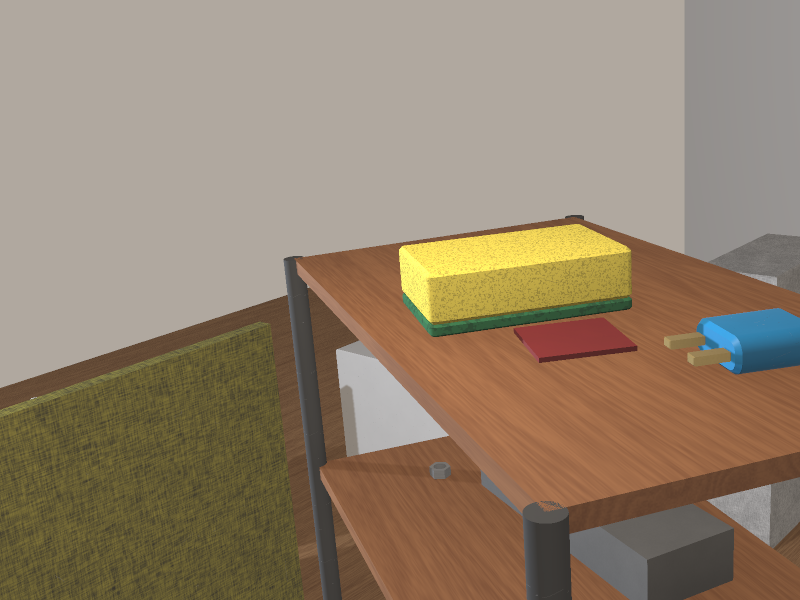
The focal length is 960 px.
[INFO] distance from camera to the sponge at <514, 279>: 47.0 cm
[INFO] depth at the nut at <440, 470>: 65.9 cm
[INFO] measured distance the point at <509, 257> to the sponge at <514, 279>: 1.5 cm
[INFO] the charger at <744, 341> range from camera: 38.6 cm
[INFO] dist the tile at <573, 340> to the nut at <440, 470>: 24.4 cm
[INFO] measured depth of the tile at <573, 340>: 44.2 cm
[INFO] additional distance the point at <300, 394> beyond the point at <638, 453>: 35.1 cm
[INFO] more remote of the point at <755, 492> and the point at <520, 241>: the point at <755, 492>
